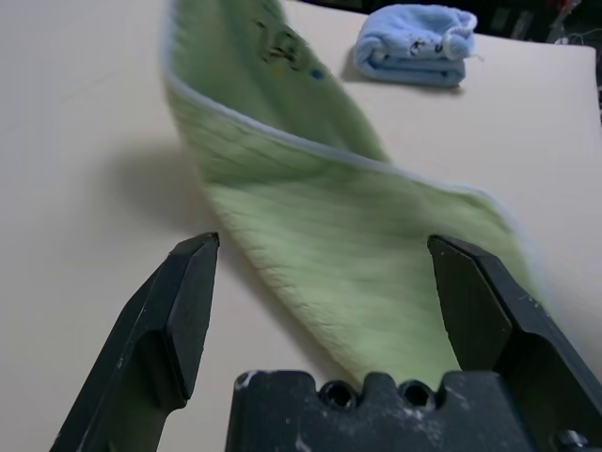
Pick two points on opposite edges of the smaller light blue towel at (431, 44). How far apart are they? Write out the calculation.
Physical size ≈ 13.9 cm
Opposite edges: (359, 38), (473, 49)
Size in pixels = sqrt((473 - 359)^2 + (49 - 38)^2) = 115 px
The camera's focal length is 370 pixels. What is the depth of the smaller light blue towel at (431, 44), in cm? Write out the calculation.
Depth = focal length * physical size / size in pixels = 370 * 13.9 / 115 = 44.7 cm
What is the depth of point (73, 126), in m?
0.41
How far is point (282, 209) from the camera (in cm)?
30.3
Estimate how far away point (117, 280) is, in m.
0.27
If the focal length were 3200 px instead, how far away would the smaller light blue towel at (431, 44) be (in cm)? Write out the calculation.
Depth = focal length * physical size / size in pixels = 3200 * 13.9 / 115 = 386.8 cm
